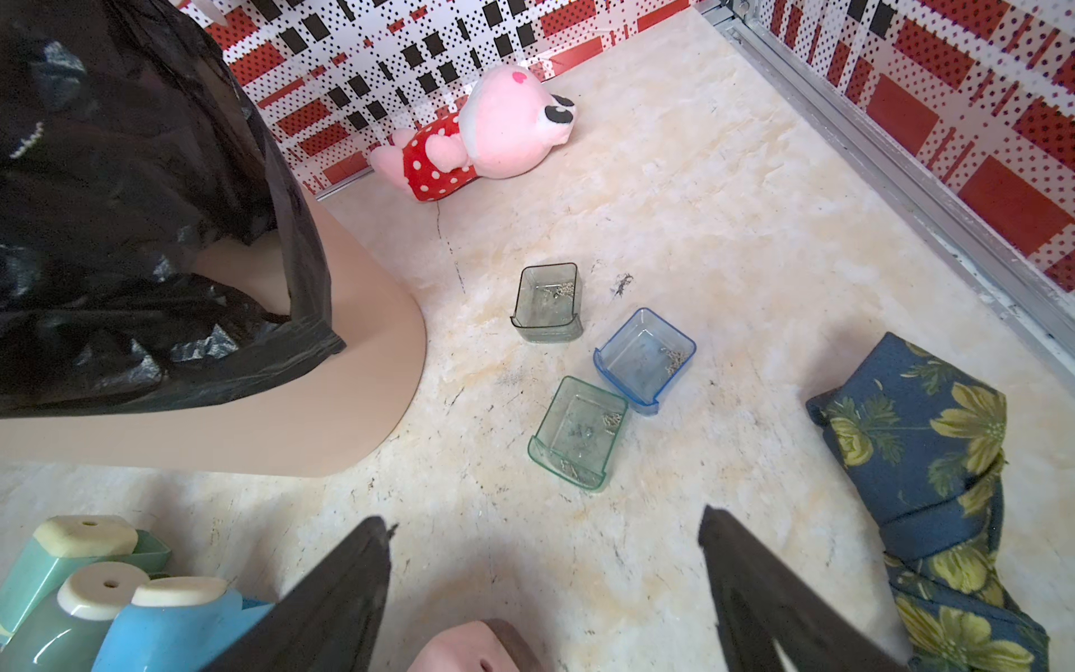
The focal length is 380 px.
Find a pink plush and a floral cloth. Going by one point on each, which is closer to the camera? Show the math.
Pink plush: pixel (490, 141), depth ≈ 35.5 cm
Floral cloth: pixel (912, 421), depth ≈ 19.3 cm
Depths: 19.3 < 35.5
Closer to the camera: floral cloth
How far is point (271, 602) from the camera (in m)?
0.304
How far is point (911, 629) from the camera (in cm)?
17.8
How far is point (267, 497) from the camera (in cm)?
34.7
